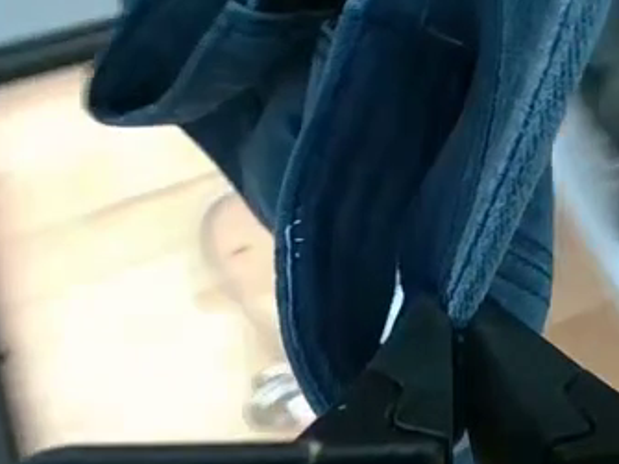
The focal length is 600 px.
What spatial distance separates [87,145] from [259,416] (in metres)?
0.209

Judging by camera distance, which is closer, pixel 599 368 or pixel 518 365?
pixel 518 365

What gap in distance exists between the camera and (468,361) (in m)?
0.086

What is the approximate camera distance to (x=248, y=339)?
1.193ft

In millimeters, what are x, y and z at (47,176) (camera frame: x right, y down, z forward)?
(-165, -36, 405)

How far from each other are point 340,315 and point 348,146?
0.111ft

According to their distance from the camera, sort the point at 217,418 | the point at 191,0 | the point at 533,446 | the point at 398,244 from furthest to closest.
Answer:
the point at 217,418, the point at 191,0, the point at 398,244, the point at 533,446

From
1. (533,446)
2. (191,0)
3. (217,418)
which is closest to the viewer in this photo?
(533,446)

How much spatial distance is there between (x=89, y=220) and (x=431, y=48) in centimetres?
32.8

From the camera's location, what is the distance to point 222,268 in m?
0.381

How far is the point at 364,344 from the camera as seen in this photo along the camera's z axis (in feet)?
0.407

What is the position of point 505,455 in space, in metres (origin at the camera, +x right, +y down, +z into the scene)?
(0.024, 0.028, 0.072)

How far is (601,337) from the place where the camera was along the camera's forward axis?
368 millimetres

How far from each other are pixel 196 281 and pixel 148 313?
1.29 inches

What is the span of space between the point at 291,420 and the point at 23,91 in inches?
11.13

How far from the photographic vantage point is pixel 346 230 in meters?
0.119

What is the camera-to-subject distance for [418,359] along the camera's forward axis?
0.252 ft

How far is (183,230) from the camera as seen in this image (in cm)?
39.2

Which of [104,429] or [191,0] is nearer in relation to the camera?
[191,0]

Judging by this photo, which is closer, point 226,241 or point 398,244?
point 398,244

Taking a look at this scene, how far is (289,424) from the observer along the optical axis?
34.6cm

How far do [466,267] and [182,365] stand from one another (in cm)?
29.7

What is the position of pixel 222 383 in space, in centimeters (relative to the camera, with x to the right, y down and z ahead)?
(-4.8, 8.7, 35.7)
